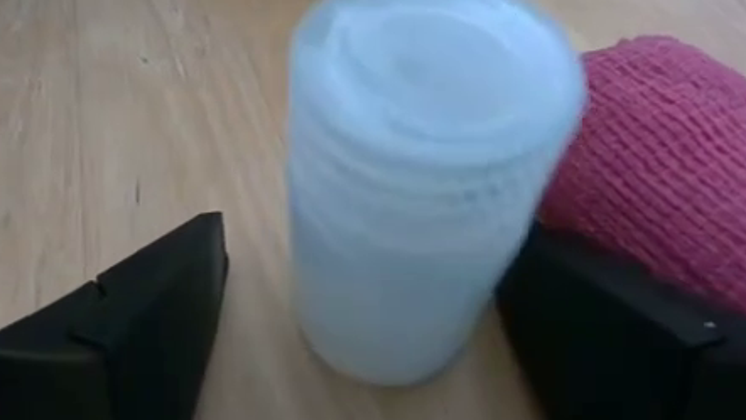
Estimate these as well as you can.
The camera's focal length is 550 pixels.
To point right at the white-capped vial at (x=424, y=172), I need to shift 0 cm right and 3 cm up.
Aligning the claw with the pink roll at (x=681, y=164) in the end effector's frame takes 5 cm right and 2 cm up.
